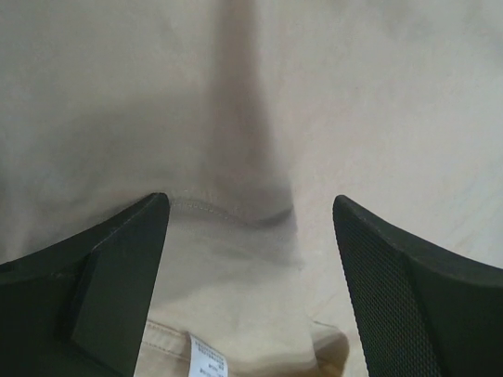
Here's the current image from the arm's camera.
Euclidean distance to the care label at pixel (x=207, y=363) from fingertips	4.6 in.
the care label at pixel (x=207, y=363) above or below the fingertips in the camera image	Below.
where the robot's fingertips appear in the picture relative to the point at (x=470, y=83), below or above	Below.
